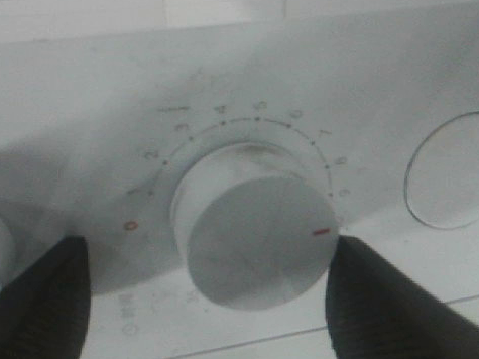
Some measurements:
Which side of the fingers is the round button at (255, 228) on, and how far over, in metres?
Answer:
right 0.011 metres
